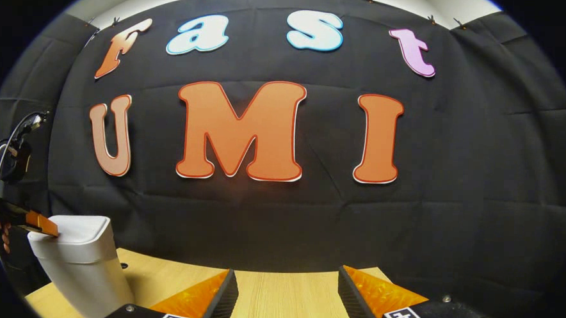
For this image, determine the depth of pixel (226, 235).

21.5 inches or so.

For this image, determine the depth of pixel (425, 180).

21.7 inches or so.

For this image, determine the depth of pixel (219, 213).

21.2 inches or so.

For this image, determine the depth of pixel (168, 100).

20.5 inches or so.

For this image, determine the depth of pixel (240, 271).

22.0 inches or so.

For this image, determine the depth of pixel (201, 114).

20.4 inches or so.

